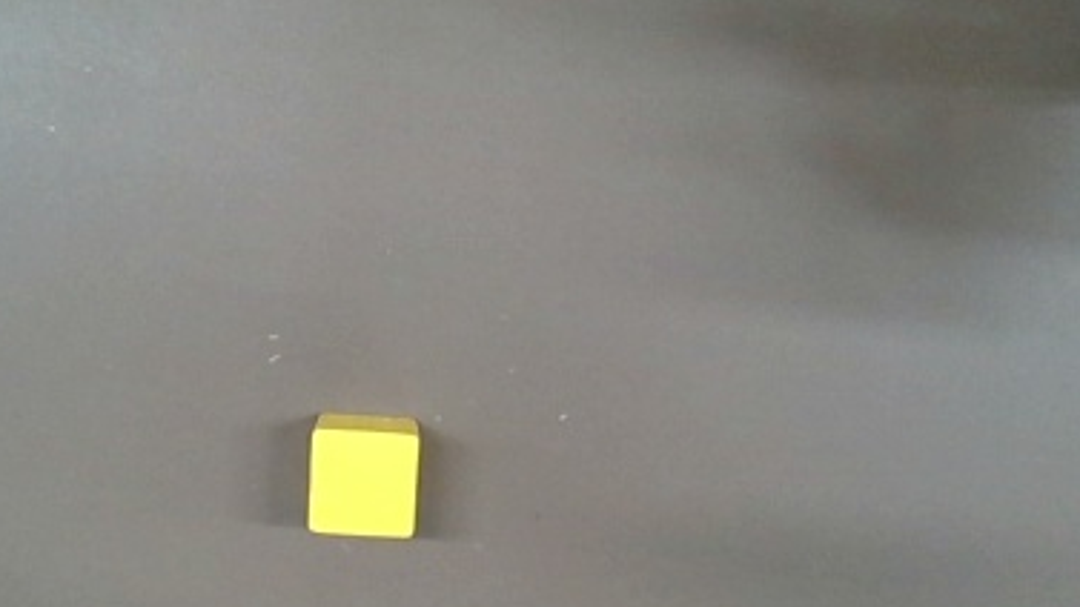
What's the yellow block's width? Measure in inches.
1.9
